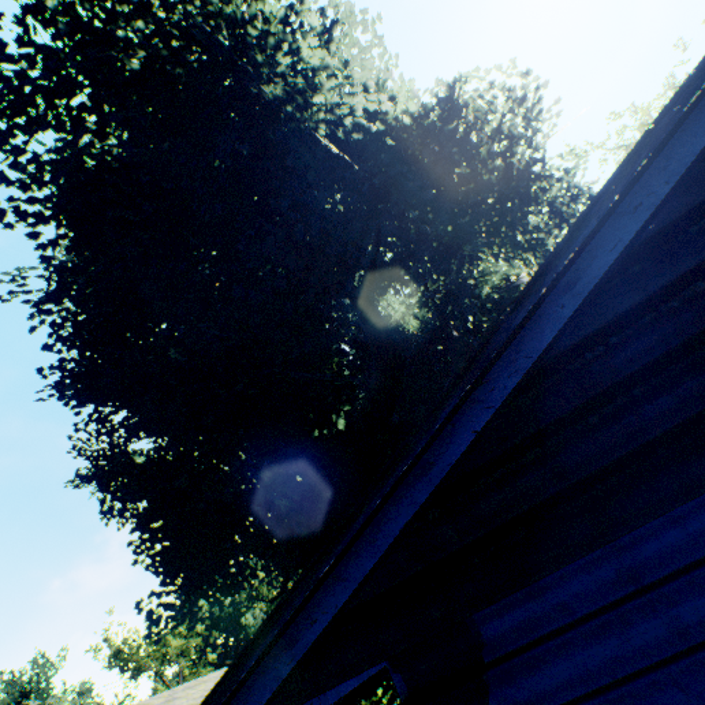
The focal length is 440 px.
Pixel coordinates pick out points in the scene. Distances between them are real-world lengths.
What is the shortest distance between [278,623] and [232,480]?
1530 cm

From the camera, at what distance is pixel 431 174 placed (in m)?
13.8

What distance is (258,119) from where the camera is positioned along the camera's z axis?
11.3 m

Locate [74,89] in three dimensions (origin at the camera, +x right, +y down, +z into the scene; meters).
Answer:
(-6.75, -6.32, 11.01)

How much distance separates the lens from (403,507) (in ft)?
6.29

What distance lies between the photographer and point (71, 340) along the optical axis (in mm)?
18229

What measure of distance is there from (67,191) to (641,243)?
14.8m

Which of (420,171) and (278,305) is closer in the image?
(278,305)

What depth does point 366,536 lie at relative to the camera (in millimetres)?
1943

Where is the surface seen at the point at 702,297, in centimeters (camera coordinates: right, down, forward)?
(169, -26, 216)

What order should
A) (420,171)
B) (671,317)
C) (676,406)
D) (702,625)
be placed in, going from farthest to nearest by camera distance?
(420,171)
(671,317)
(676,406)
(702,625)

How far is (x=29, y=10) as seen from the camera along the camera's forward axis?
10.0 meters

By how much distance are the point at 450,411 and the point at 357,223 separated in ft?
37.8

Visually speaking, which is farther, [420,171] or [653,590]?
[420,171]

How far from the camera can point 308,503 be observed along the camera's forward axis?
16.3 meters

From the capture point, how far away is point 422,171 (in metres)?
14.9

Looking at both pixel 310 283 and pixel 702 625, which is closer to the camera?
pixel 702 625

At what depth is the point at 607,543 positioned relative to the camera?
1969mm

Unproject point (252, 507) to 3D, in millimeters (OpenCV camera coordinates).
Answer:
(-4364, 6767, 18459)

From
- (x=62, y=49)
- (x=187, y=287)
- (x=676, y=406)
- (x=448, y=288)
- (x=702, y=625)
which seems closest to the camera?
(x=702, y=625)

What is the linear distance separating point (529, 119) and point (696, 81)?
1730cm

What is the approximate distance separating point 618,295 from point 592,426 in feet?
2.34

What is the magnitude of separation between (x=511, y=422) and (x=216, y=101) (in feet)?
30.4
